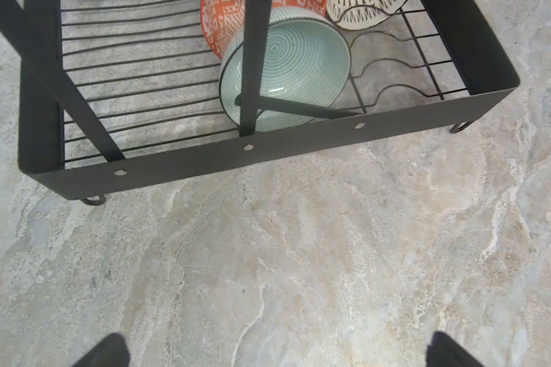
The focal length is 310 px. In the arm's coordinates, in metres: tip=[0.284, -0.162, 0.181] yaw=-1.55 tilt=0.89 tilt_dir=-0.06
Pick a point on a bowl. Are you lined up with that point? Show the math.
Bowl: pixel (307, 60)
Spot straight below the gripper: (254, 331)
Offset right in the picture: about 0.039 m
Offset up in the picture: about 0.199 m
Picture right, in the arm's axes = (cos(yaw), sin(yaw)) = (cos(-1.55), sin(-1.55)) = (0.021, -1.000)
Picture up, in the arm's axes = (-sin(yaw), cos(yaw)) = (1.000, 0.021)
Move = offset right * picture right + offset up * picture up = 0.039 * (0.021, -1.000) + 0.199 * (1.000, 0.021) = (0.200, -0.035) m
Goal = tip + move = (0.284, -0.162) + (0.200, -0.035) = (0.484, -0.197) m
Distance to move = sqrt(0.200^2 + (-0.035)^2) = 0.203 m
Lined up (within 0.02 m)? 0.203 >= 0.02, so no
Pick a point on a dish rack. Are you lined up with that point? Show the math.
Dish rack: pixel (124, 122)
Spot straight below the gripper: (254, 331)
Offset right in the picture: about -0.129 m
Offset up in the picture: about 0.172 m
Picture right, in the arm's axes = (cos(yaw), sin(yaw)) = (cos(-1.55), sin(-1.55)) = (0.021, -1.000)
Picture up, in the arm's axes = (-sin(yaw), cos(yaw)) = (1.000, 0.021)
Move = offset right * picture right + offset up * picture up = -0.129 * (0.021, -1.000) + 0.172 * (1.000, 0.021) = (0.169, 0.133) m
Goal = tip + move = (0.284, -0.162) + (0.169, 0.133) = (0.453, -0.029) m
Distance to move = sqrt(0.169^2 + 0.133^2) = 0.215 m
Lined up (within 0.02 m)? 0.215 >= 0.02, so no
